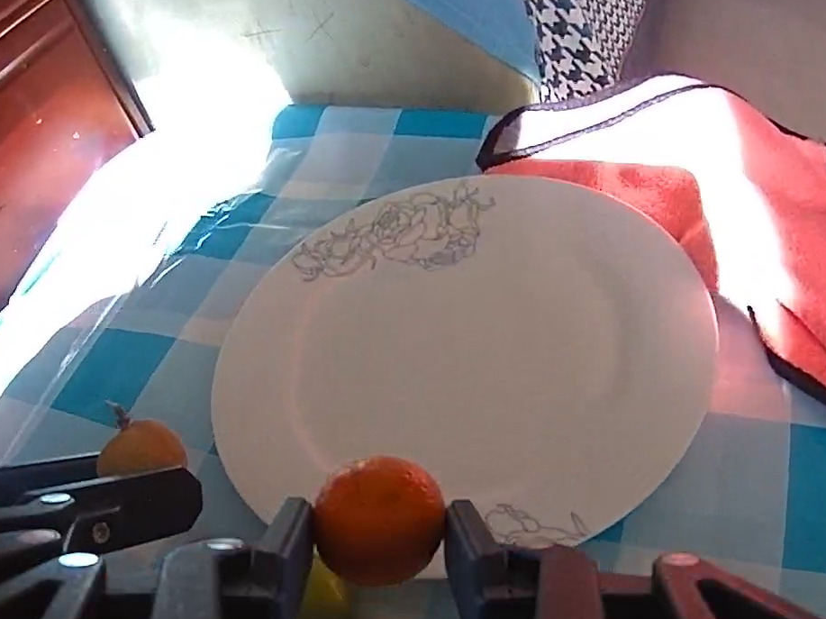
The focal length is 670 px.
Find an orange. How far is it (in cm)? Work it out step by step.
Pixel: (381, 509)
Edge pixels: (379, 456), (379, 586)
Apparent size = 586 − 456 = 130 px
Actual size ≈ 2.9 cm
Distance = focal length × actual size ÷ apparent size = 670 × 2.9 ÷ 130 = 14.9 cm
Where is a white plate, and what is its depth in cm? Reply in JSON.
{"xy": [521, 339], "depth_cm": 27.0}
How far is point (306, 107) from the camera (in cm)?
44.5
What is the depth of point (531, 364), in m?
0.260
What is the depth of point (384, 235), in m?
0.326
